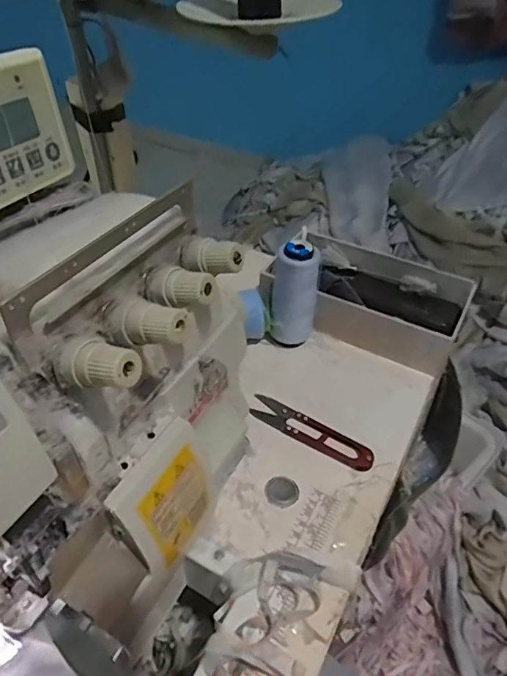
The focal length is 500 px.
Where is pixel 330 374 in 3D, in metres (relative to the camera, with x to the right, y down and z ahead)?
(0.076, 0.036, 0.496)

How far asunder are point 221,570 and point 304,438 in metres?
0.13

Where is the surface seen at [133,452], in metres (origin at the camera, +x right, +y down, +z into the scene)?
(-0.070, 0.067, 0.292)

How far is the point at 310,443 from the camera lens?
1.407 feet

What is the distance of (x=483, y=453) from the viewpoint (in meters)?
1.00

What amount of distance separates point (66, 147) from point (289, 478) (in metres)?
0.29

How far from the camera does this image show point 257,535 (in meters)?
0.37

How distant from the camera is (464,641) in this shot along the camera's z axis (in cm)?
101.8

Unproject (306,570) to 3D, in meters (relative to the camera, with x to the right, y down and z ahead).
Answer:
(0.037, 0.162, 0.347)

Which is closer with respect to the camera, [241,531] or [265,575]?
[265,575]

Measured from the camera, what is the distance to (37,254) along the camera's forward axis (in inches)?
10.36

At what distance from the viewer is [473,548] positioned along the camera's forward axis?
1.08 meters

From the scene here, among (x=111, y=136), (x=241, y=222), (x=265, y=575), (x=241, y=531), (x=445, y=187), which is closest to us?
(x=265, y=575)

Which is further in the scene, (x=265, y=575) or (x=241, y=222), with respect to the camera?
(x=241, y=222)

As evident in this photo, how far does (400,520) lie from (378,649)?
65.0 cm

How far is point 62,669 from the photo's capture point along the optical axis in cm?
20.4

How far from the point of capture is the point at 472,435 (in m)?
1.00

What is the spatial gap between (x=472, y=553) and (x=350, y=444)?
85.0 cm

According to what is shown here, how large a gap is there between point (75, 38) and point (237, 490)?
48.7 cm

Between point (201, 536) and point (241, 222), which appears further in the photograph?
point (241, 222)

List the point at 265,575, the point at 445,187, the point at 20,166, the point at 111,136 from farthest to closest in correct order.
the point at 445,187 > the point at 111,136 > the point at 265,575 > the point at 20,166

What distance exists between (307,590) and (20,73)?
360mm

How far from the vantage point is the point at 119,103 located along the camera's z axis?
0.57m
